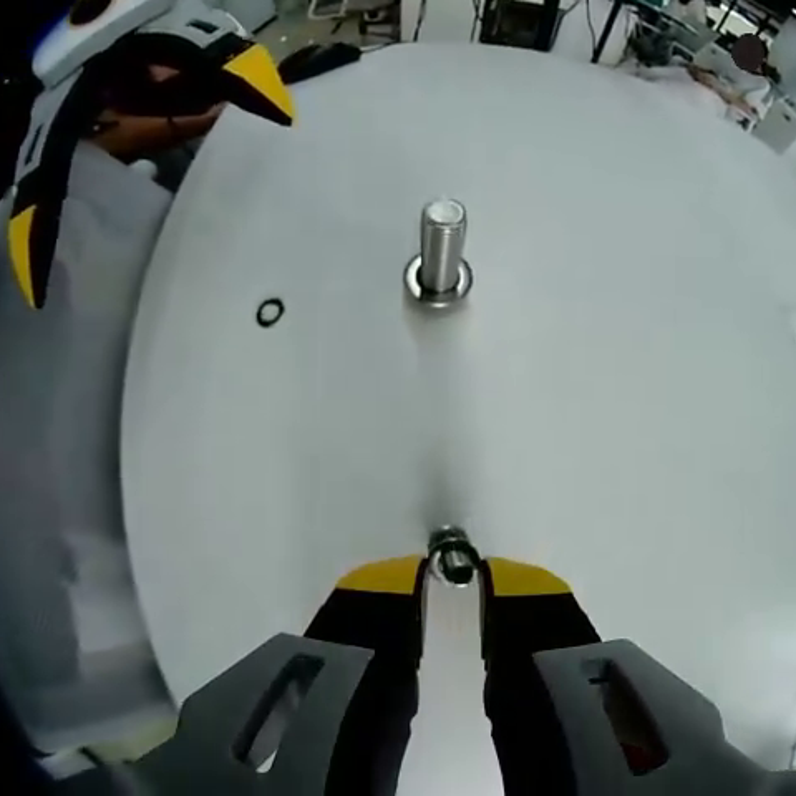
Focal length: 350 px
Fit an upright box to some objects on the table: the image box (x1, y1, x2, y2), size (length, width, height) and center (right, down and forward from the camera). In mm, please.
silver metal bolt: [405, 199, 473, 308]; [34, 22, 66]; [18, -62, 158] mm

